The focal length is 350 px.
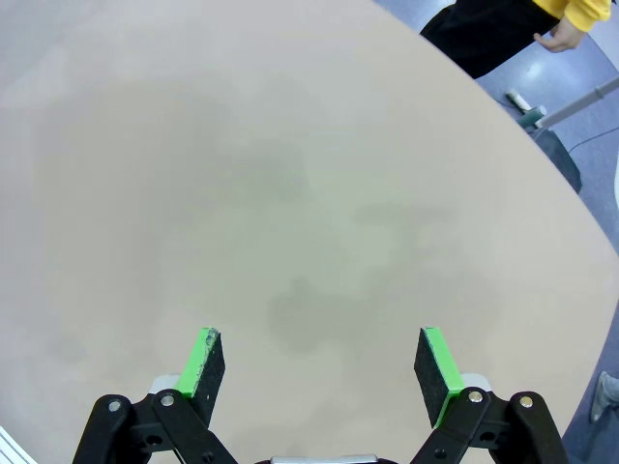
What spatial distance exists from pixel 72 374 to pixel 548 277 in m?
0.472

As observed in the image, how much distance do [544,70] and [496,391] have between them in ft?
6.484

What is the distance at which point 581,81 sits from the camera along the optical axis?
61.23 inches

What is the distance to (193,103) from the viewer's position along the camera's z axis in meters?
0.274

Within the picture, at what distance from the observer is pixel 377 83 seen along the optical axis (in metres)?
0.306

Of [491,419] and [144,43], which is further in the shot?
[144,43]

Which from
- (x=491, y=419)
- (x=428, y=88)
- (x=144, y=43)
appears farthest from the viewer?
(x=428, y=88)

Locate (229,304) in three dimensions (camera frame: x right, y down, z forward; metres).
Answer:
(-0.062, 0.051, 0.261)

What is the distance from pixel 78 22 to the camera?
0.859 feet

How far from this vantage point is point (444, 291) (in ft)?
0.959

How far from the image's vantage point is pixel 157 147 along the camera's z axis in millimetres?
264

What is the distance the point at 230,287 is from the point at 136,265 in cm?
7.8

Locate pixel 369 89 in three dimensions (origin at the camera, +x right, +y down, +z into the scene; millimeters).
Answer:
(55, -139, 303)

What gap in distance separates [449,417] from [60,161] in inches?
12.93

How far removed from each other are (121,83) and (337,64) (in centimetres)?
20.2

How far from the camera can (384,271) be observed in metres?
0.285

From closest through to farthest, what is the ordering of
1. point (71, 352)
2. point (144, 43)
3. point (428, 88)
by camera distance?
point (71, 352), point (144, 43), point (428, 88)

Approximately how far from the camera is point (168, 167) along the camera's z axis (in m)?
0.264

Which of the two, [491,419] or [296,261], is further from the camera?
[296,261]

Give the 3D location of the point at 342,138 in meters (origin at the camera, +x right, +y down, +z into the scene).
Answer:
(0.028, -0.086, 0.292)

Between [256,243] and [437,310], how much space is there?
0.166 m

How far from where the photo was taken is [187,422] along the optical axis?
0.084 meters
